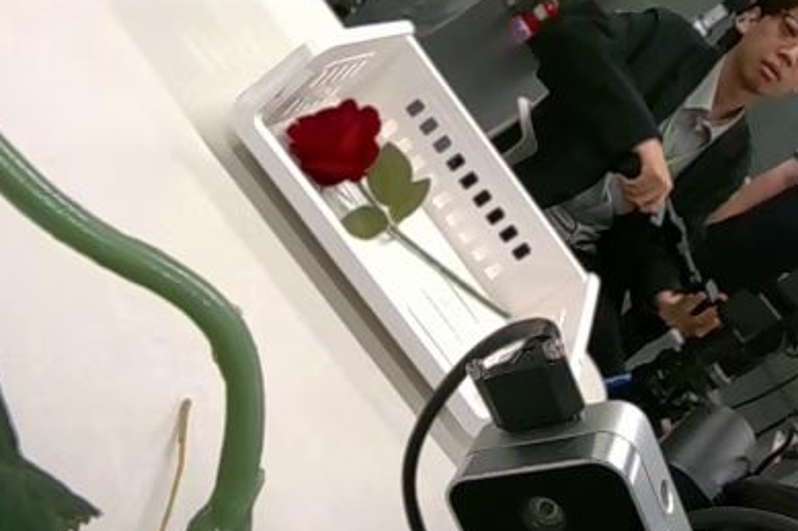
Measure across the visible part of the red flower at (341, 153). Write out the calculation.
Real span ≈ 7.1 cm
Edges: (325, 108), (352, 181)
Apparent span = √((352 - 325)² + (181 - 108)²) = 78 px
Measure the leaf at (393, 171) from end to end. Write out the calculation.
Real span ≈ 4.9 cm
Edges: (378, 200), (402, 155)
Apparent span = √((402 - 378)² + (200 - 155)²) = 51 px
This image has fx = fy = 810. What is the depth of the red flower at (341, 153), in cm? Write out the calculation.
Distance = focal length × real span / apparent span = 810 × 7.1 / 78 = 73.7 cm
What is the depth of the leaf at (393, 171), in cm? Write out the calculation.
Distance = focal length × real span / apparent span = 810 × 4.9 / 51 = 77.8 cm
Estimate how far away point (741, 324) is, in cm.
109.3
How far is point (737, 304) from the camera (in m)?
1.102
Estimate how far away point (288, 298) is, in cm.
63.3
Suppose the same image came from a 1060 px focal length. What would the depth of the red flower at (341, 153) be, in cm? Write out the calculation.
Distance = focal length × real span / apparent span = 1060 × 7.1 / 78 = 96.5 cm
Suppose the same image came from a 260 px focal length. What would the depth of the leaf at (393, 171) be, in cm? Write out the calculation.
Distance = focal length × real span / apparent span = 260 × 4.9 / 51 = 25.0 cm
